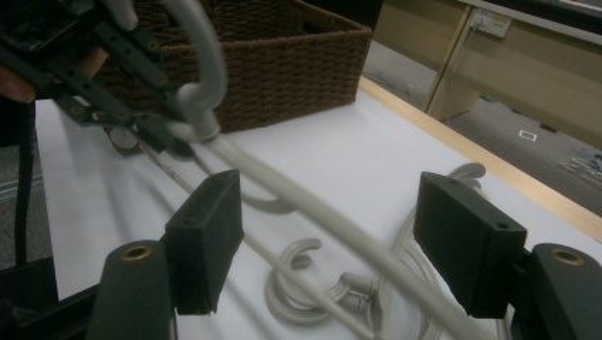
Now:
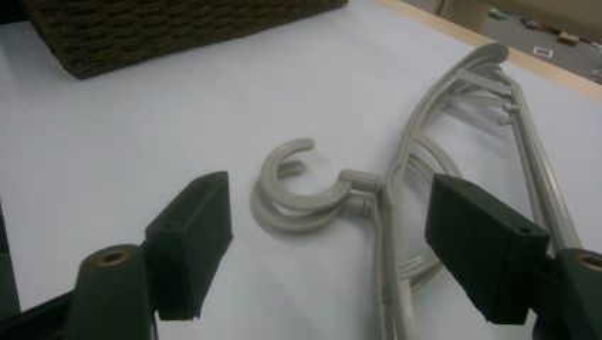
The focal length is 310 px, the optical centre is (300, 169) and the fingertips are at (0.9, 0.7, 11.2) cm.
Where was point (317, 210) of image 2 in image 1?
[321, 306]
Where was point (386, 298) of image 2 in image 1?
out of view
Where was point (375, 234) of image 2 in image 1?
[367, 331]
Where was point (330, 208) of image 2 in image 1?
[331, 305]
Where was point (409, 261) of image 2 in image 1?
out of view
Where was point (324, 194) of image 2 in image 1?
[328, 293]
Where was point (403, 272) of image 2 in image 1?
out of view
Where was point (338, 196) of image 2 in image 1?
[339, 296]
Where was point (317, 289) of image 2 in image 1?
out of view
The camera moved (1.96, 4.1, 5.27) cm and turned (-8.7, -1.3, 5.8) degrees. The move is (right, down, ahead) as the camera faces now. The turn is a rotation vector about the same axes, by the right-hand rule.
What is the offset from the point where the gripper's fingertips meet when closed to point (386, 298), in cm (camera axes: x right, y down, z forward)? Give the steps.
Same point in image 1: out of view, so can't triangulate
Depth by eye ≈ 16.2 cm
Right of the camera = (x - centre x) · depth / focal length = (386 - 300) · 16.2 / 310 = 4.5 cm
Down from the camera = (y - centre y) · depth / focal length = (298 - 169) · 16.2 / 310 = 6.7 cm
Offset = (right, down, depth) - fingertips = (4.5, 6.7, 16.2) - (0.9, 0.7, 11.2) = (3.6, 6.0, 5.0) cm
If I closed now, would that point be between the fingertips? no
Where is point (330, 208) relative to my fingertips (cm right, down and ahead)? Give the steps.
Same point in image 1: (331, 305)
Lens distortion: small
With the camera's turn undone = (331, 305) rotated by (8.7, 1.3, -5.8) degrees = (347, 248)
Disparity in y = 248 - 208 = 40 px
Pixels from centre = 248 - 169 = 79 px
Depth = (focal length · move down - pixels from centre · move ahead) / disparity = (310 · 4.1 - 79 · 5.27) / 40 = (1271 - 416.33) / 40 = 854.67 / 40 = 21.4 cm
Right of the camera = (x - centre x) · depth / focal length = (330 - 300) · 21.4 / 310 = 2.1 cm
Down from the camera = (y - centre y) · depth / focal length = (208 - 169) · 21.4 / 310 = 2.7 cm
Offset = (right, down, depth) - fingertips = (2.1, 2.7, 21.4) - (0.9, 0.7, 11.2) = (1.2, 2.0, 10.2) cm
If I closed now, would that point be between the fingertips? no
